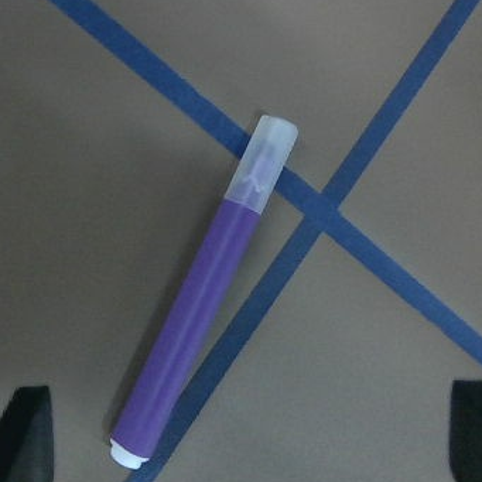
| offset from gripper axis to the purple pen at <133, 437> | left: 3.5 cm and down: 4.5 cm |
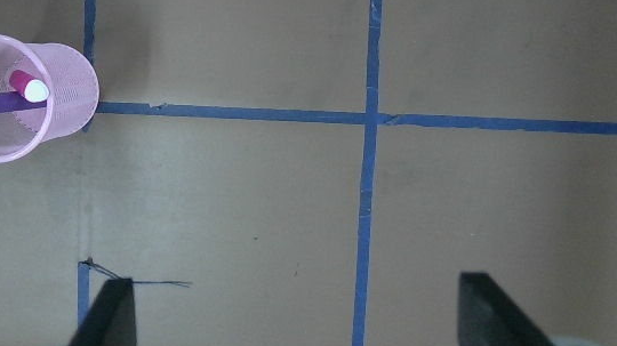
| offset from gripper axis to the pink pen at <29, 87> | left: 16.3 cm and up: 4.2 cm |
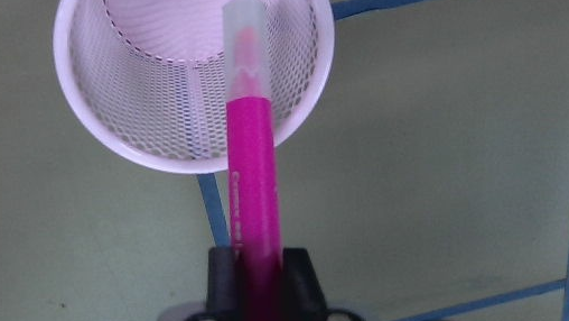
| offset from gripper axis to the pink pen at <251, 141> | left: 0.2 cm and up: 4.1 cm |
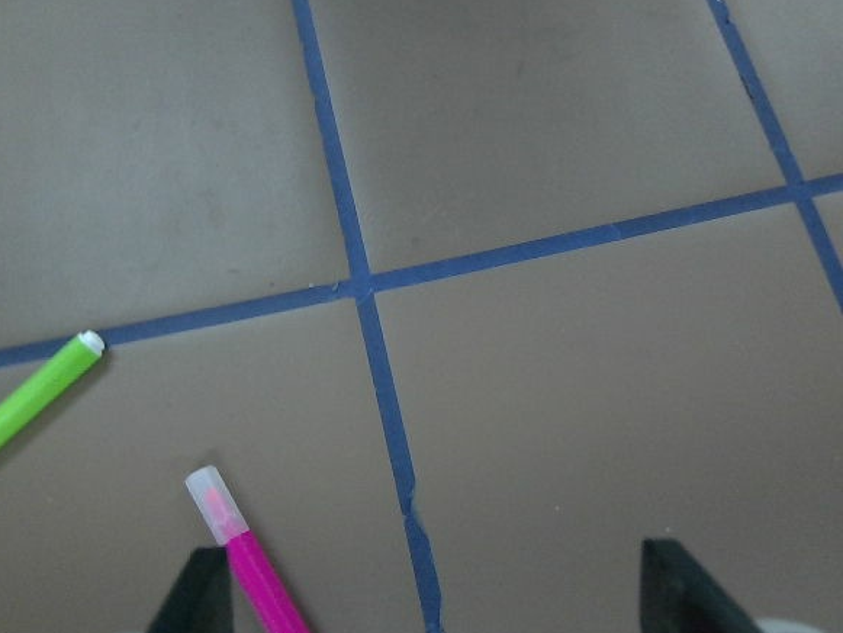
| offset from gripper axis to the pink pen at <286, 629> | left: 5.4 cm and down: 9.3 cm |
